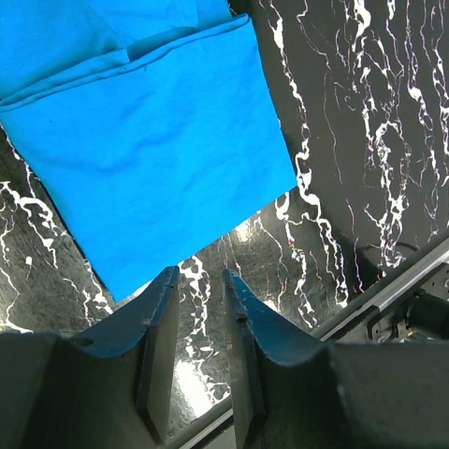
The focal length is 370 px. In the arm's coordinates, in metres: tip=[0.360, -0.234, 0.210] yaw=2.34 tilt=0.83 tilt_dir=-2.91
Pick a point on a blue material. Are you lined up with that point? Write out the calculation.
Blue material: at (142, 121)
Where the gripper would land, going straight down: (96, 215)
Gap right in the picture: about 0.040 m
Gap up in the picture: about 0.078 m
Picture right, in the arm's axes = (cos(yaw), sin(yaw)) = (cos(2.34), sin(2.34)) = (-0.696, 0.718)
Picture up, in the arm's axes = (-sin(yaw), cos(yaw)) = (-0.718, -0.696)
Move = gap right * picture right + gap up * picture up = 0.040 * (-0.696, 0.718) + 0.078 * (-0.718, -0.696) = (-0.084, -0.026) m
Target = tip + move = (0.360, -0.234) + (-0.084, -0.026) = (0.276, -0.260) m
Length of the move = sqrt((-0.084)^2 + (-0.026)^2) = 0.088 m
Lined up (within 0.02 m)? 0.088 >= 0.02, so no
